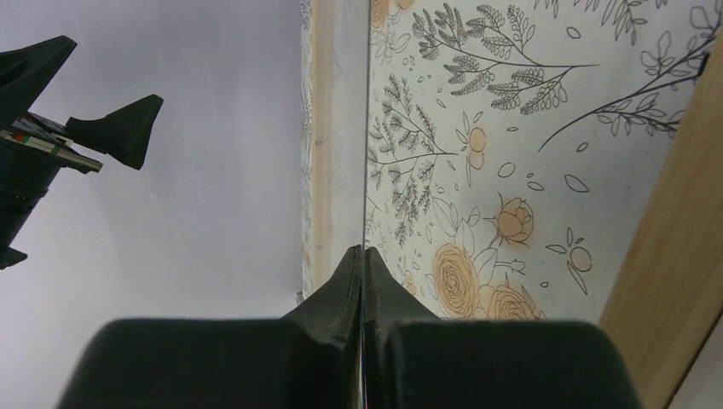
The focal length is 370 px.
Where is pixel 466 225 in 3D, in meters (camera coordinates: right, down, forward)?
(0.046, 0.008, 0.168)

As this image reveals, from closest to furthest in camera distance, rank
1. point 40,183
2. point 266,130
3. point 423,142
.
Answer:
point 423,142
point 40,183
point 266,130

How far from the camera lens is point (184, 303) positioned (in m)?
0.64

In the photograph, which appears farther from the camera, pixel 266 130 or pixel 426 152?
pixel 266 130

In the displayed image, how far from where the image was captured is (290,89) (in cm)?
52.9

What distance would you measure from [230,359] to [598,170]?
4.34 inches

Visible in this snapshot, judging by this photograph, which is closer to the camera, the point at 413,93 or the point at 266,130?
the point at 413,93

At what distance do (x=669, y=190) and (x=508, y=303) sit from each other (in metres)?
0.08

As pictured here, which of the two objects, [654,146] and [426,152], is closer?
[654,146]

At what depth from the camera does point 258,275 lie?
0.67 m

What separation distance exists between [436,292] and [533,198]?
8.9 cm

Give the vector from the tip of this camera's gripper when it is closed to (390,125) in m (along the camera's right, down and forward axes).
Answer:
(0.017, -0.071, 0.084)

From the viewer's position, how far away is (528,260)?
0.13 m

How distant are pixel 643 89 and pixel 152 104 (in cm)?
40.6

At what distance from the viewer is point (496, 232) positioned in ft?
0.49

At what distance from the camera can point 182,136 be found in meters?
0.51

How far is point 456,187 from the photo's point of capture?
0.17 metres

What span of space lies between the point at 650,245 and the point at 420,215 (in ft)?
0.43

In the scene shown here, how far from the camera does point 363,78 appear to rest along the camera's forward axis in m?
0.27

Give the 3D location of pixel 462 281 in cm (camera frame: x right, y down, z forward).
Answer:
(4.6, 3.5, 17.6)

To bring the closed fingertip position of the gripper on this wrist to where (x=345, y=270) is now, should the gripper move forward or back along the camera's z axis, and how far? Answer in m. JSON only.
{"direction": "back", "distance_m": 0.036}

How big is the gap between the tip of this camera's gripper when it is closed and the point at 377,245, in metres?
0.13

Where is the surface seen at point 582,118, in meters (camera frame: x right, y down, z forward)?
(0.064, -0.027, 0.108)

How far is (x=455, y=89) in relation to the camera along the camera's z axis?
16.5cm

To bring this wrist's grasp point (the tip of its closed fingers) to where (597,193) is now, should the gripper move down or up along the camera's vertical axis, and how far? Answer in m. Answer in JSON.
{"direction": "up", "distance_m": 0.023}

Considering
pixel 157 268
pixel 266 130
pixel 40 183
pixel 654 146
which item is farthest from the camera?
pixel 157 268

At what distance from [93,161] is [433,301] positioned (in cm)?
34.4
